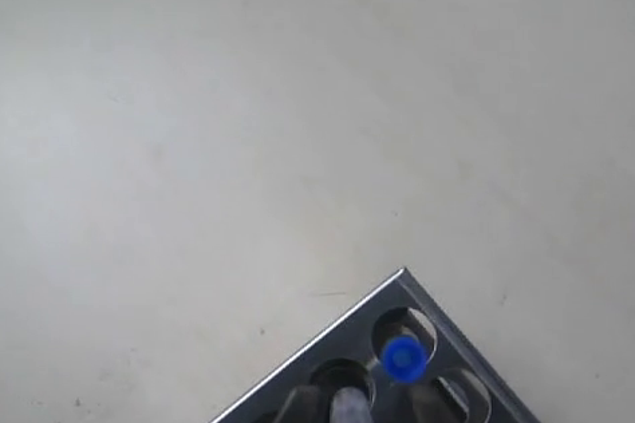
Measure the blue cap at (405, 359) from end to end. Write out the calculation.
Actual size: about 1.2 cm
Edge pixels: (388, 342), (421, 375)
Apparent size = sqrt((421 - 388)^2 + (375 - 342)^2) = 47 px
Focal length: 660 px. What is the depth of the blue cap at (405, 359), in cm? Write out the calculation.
Depth = focal length * actual size / apparent size = 660 * 1.2 / 47 = 16.9 cm
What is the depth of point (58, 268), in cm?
29.1
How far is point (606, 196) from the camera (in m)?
0.303
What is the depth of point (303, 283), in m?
0.291
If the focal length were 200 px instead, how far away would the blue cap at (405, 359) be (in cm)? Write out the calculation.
Depth = focal length * actual size / apparent size = 200 * 1.2 / 47 = 5.1 cm
